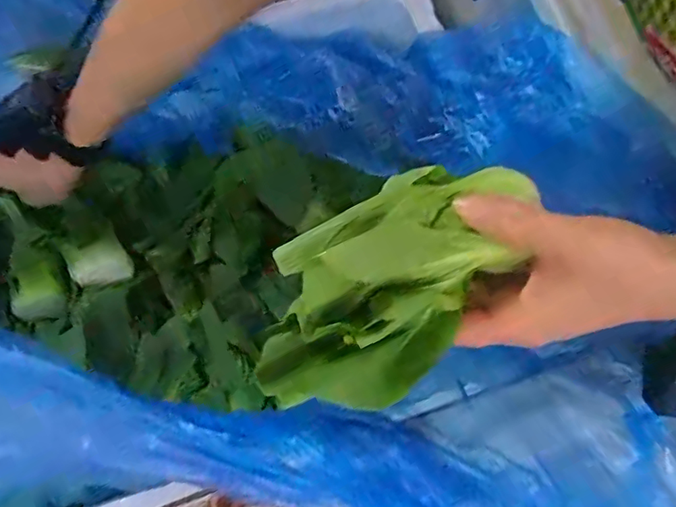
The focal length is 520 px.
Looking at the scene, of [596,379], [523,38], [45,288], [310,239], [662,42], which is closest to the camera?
[310,239]

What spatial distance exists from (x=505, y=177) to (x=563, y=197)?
14.2cm

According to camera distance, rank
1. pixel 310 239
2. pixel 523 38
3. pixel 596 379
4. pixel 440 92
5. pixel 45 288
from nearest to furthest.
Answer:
pixel 310 239 → pixel 596 379 → pixel 523 38 → pixel 440 92 → pixel 45 288

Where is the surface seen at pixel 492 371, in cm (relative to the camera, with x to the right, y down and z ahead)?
(9.0, 6.9, 30.3)

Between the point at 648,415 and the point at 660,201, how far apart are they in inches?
5.79

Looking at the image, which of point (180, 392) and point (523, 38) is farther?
point (180, 392)

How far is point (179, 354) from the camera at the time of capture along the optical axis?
514mm

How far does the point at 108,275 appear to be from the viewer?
0.56 metres

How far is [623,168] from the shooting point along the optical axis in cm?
36.0

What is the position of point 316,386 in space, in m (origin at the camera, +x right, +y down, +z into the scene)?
(-0.010, 0.062, 0.243)

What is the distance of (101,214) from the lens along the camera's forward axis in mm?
554

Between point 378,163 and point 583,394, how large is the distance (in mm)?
274

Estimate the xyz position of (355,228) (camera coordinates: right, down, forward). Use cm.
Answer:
(0.8, -1.1, 23.3)

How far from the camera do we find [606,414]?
271mm

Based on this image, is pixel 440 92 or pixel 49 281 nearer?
pixel 440 92

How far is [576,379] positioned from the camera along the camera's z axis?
29.0cm

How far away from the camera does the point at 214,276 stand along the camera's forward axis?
1.767 ft

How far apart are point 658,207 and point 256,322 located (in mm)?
349

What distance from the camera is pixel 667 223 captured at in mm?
332

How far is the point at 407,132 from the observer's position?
481 millimetres

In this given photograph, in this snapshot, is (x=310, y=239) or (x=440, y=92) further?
(x=440, y=92)

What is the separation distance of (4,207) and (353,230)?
0.46m

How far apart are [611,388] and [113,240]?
1.599ft
